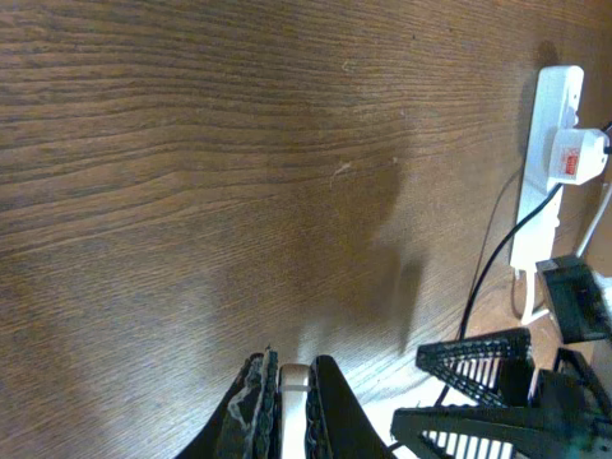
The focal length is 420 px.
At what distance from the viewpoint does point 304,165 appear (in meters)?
0.203

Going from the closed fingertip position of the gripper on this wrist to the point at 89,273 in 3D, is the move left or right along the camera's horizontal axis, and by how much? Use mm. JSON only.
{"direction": "left", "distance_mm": 73}

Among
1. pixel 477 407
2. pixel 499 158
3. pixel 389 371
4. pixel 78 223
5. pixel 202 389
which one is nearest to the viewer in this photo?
pixel 78 223

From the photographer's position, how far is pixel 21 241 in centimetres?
12.6

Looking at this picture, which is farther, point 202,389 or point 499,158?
point 499,158

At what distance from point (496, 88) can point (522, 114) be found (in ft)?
0.223

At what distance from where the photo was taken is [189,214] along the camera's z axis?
0.165m

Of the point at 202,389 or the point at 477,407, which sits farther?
the point at 477,407

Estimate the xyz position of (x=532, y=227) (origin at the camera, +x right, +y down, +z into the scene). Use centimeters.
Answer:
(23.4, -0.2, 43.0)

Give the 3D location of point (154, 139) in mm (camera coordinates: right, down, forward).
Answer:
(-55, -33, 149)

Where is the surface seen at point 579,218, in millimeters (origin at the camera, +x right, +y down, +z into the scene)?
(429, -17, 651)

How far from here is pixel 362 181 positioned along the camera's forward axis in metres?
0.238

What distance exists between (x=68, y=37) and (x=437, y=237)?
269 mm

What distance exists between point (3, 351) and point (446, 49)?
284mm

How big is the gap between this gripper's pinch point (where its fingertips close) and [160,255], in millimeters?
87

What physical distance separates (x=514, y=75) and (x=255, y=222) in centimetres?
29.2

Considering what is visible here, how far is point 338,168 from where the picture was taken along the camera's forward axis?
222mm

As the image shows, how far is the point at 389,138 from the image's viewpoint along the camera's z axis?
9.78 inches

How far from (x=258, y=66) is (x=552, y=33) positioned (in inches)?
14.38

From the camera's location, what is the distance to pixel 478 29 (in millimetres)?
297

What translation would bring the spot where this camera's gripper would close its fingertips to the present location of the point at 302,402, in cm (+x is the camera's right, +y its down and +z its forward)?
(0.2, 0.0, -1.5)

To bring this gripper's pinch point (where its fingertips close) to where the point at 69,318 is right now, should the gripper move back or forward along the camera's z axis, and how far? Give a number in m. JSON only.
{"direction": "forward", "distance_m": 0.045}

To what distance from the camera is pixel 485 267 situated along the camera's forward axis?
1.263 feet

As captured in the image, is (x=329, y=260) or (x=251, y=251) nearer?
(x=251, y=251)

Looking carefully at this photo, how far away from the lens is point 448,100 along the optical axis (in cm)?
28.7

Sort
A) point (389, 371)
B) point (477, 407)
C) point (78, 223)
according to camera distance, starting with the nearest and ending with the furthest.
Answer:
1. point (78, 223)
2. point (477, 407)
3. point (389, 371)

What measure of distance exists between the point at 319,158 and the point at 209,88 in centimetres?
6.9
